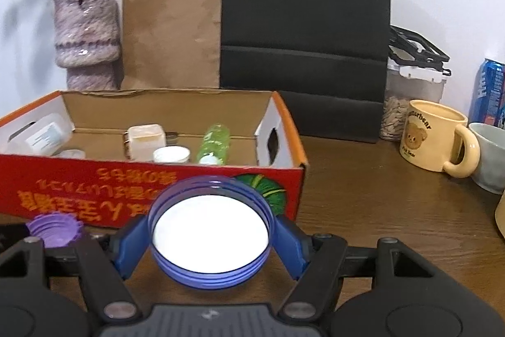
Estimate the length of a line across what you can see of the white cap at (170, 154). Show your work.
Real size: about 4.2 cm
Opposite edges: (153, 154), (190, 154)
Size in the image = 190 - 153 = 37 px
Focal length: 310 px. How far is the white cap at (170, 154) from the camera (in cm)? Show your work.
Depth = focal length * real size / size in the image = 310 * 4.2 / 37 = 35.2 cm
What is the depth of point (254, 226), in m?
0.15
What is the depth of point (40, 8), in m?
0.63
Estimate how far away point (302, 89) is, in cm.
43.6
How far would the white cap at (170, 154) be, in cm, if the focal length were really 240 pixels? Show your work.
Depth = focal length * real size / size in the image = 240 * 4.2 / 37 = 27.2 cm
